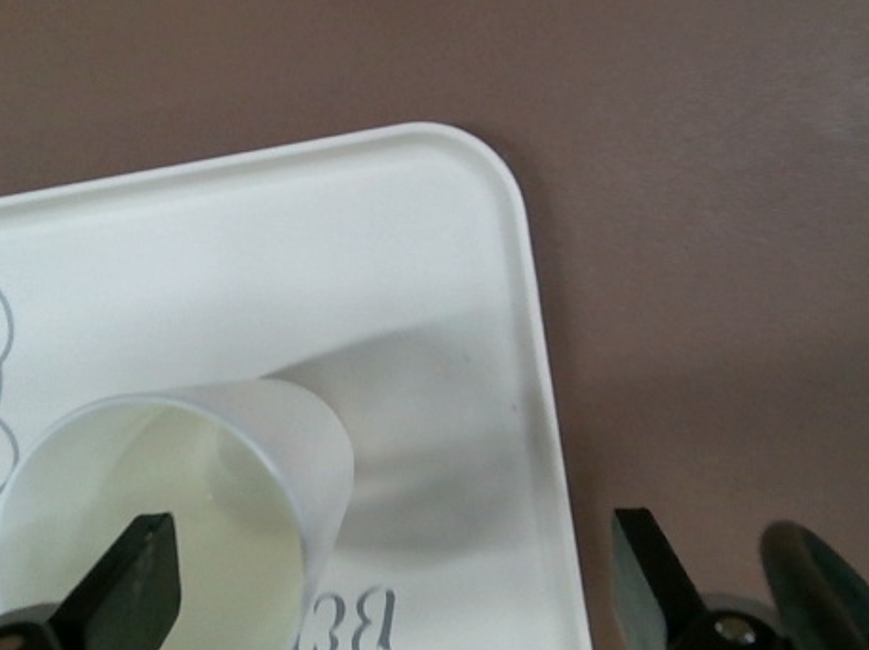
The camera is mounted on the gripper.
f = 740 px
Q: does the gripper's pointing line pass within 0.02 meters of the tray at x=354, y=268
True or false?
A: False.
Q: how far left or right do the fingers have to go to be in line with the cup at x=147, y=445
Measure in metres. Count right as positive.
A: -0.078
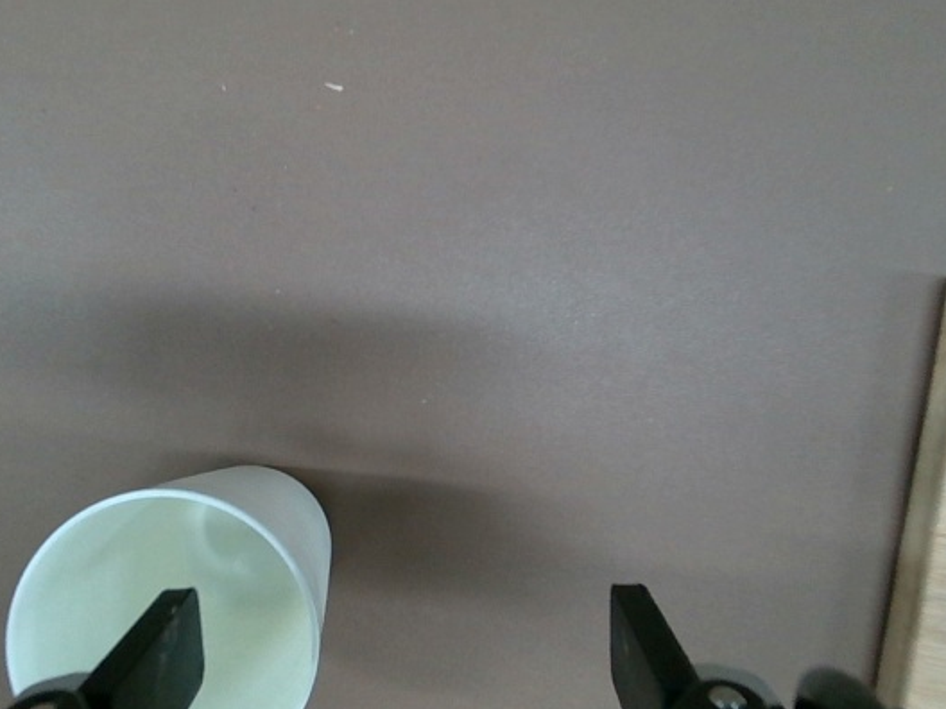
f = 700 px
Q: does the gripper's pointing line pass within 0.04 meters of the cup at x=90, y=598
True or false?
A: False.
